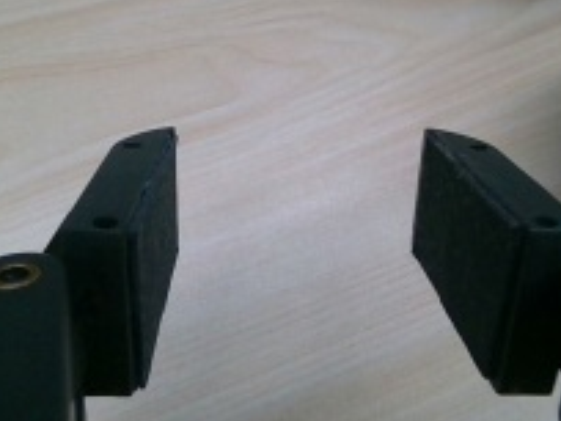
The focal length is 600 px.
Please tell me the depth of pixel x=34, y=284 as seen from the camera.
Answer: Looks like 70mm.
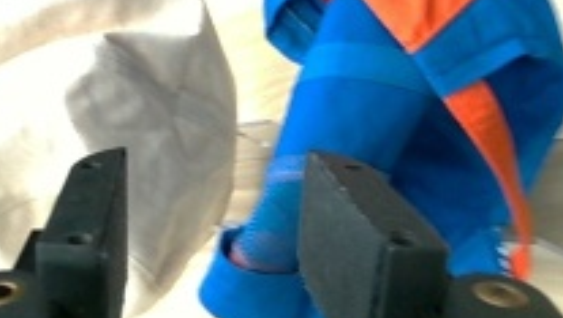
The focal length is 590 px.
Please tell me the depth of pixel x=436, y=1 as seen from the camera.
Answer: Looks like 218mm.
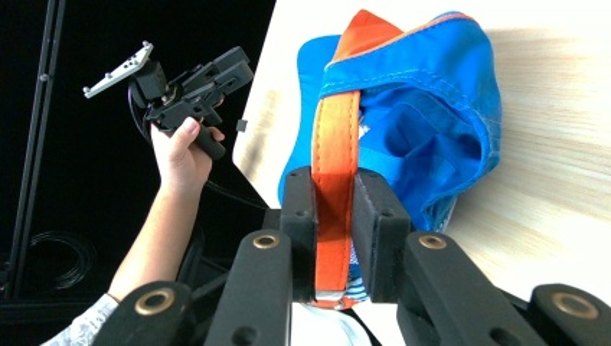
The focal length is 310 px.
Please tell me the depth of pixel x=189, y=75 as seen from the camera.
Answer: Looks like 404mm.
